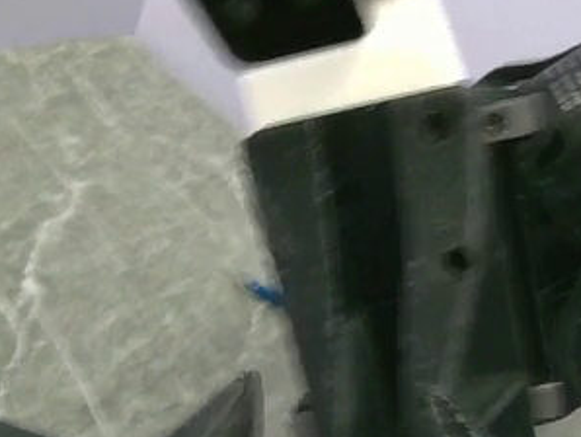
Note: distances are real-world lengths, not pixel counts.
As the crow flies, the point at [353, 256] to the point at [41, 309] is 42.4 cm.
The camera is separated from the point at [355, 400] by 16.2 cm.
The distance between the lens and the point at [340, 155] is 19.8 cm.
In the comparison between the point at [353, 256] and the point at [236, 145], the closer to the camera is the point at [353, 256].
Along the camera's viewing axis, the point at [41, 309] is 56.2 cm out.
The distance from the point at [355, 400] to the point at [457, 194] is 5.3 cm.
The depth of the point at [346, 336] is 17.1 cm.
